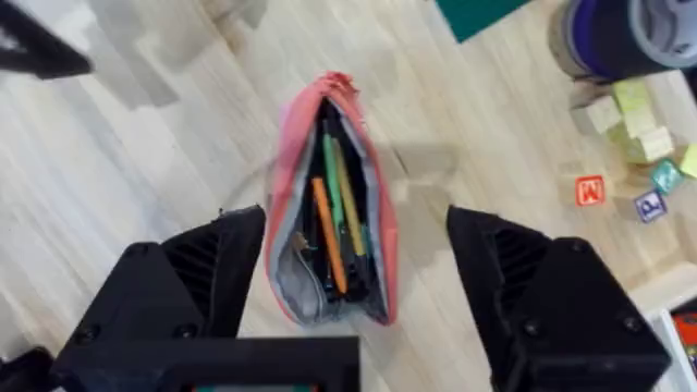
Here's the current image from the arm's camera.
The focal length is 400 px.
viewer distance to the orange pen at (329, 235)	371 mm
sensor-to-green pen at (330, 172) distance	373 mm
the dark roll at (626, 32) distance from viewpoint	327 mm
the point at (346, 117) depth estimate	309 mm
